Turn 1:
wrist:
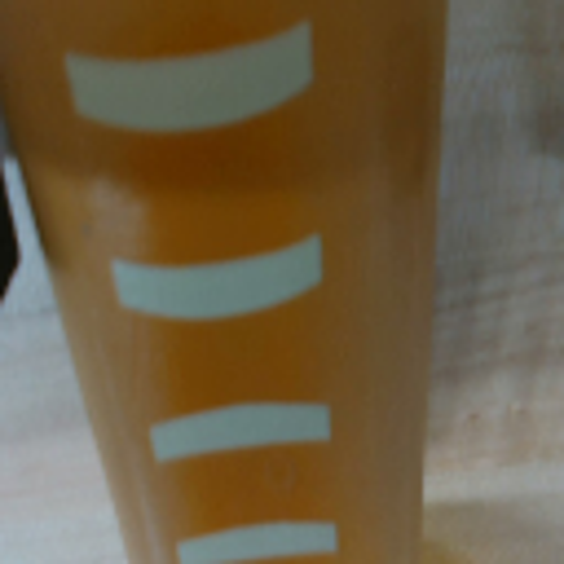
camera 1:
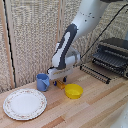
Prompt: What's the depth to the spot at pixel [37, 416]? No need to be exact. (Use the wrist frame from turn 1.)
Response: 9 centimetres

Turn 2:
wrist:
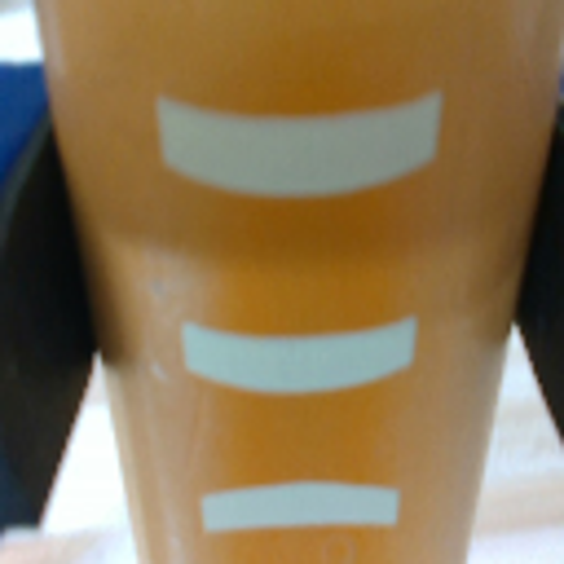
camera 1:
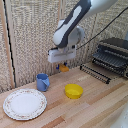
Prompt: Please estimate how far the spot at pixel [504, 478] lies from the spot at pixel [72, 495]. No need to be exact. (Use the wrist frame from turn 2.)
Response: 24 centimetres

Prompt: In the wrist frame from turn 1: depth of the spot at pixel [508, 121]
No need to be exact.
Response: 8 centimetres

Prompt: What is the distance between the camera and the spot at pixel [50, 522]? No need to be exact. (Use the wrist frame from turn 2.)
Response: 31 centimetres

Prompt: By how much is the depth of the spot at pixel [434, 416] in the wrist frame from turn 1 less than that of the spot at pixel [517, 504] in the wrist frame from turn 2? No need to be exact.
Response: 21 centimetres

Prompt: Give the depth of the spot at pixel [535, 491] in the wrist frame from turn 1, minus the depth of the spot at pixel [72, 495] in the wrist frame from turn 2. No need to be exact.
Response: -20 centimetres

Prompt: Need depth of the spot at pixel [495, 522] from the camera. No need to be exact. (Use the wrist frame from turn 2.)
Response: 31 centimetres

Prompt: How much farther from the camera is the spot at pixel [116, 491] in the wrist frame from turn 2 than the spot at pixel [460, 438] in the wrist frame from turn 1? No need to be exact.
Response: 20 centimetres

